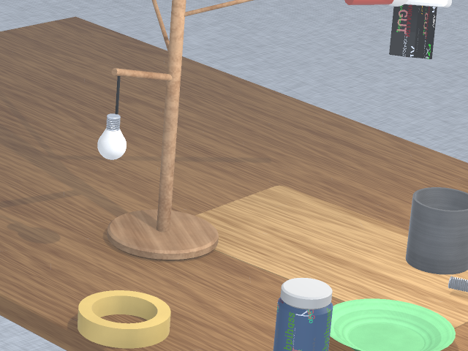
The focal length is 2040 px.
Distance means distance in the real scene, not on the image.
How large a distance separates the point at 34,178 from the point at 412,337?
0.653 m

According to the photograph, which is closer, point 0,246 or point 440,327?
point 440,327

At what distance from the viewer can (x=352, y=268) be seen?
2.562 meters

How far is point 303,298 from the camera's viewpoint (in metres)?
2.213

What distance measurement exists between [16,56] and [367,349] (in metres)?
1.135

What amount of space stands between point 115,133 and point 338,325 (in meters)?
0.359

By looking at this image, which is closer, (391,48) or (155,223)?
(155,223)

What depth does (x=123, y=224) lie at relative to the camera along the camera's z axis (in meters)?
2.603

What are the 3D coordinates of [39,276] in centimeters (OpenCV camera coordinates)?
(-23.6, 12.3, 246.5)

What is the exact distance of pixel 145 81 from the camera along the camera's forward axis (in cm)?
320.4

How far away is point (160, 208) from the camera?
8.457ft

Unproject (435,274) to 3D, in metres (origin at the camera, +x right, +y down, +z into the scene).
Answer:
(0.254, 0.125, 2.562)

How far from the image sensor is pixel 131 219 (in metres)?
2.618

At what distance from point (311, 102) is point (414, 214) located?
2.830m

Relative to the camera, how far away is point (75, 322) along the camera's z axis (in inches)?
92.63

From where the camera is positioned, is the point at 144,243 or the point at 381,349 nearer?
the point at 381,349

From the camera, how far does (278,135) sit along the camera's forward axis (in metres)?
3.012
